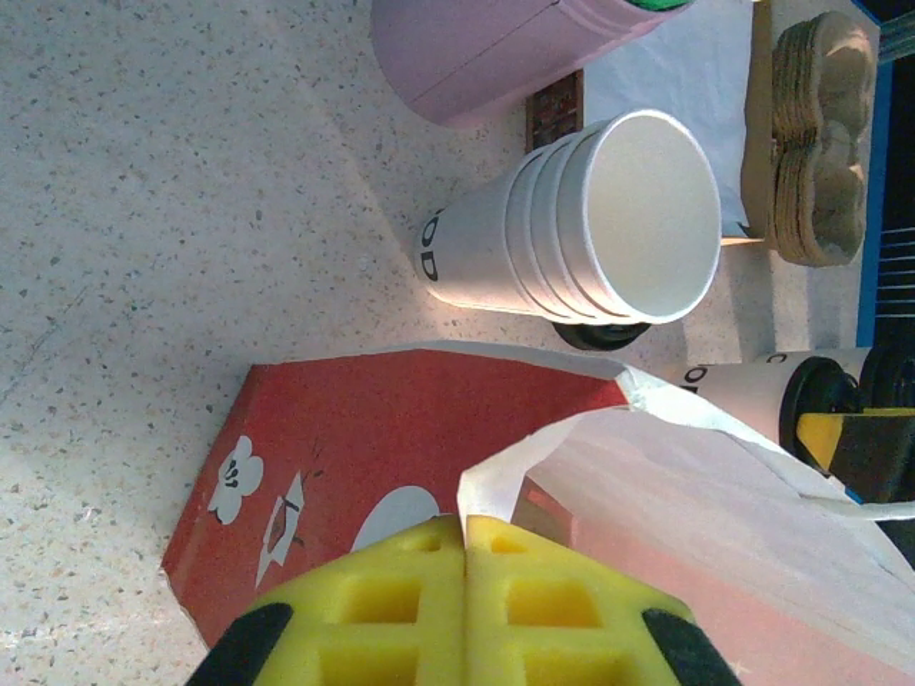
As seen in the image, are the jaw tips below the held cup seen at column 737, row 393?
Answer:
Yes.
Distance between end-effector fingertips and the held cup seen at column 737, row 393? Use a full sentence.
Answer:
The straight-line distance between the gripper tips and the held cup seen at column 737, row 393 is 374 millimetres.
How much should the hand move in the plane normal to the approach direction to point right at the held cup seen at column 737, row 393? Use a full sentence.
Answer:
To center the held cup seen at column 737, row 393 on the tool axis, the gripper moves 199 millimetres to the right and 145 millimetres down.
